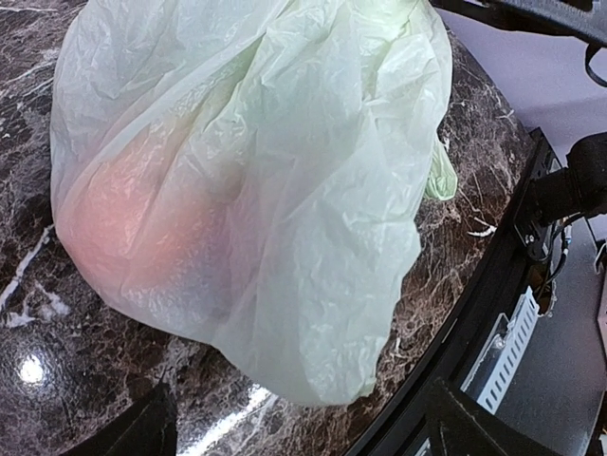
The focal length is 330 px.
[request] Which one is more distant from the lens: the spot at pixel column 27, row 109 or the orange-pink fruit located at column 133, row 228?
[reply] spot at pixel column 27, row 109
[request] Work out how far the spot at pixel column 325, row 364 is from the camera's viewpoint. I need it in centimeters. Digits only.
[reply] 8.3
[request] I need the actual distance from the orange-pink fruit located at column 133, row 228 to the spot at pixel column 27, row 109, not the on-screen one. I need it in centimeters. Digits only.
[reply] 15.9
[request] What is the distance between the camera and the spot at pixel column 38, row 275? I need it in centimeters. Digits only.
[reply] 14.7
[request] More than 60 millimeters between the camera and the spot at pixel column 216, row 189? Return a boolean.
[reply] True
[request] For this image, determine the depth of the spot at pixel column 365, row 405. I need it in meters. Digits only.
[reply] 0.202
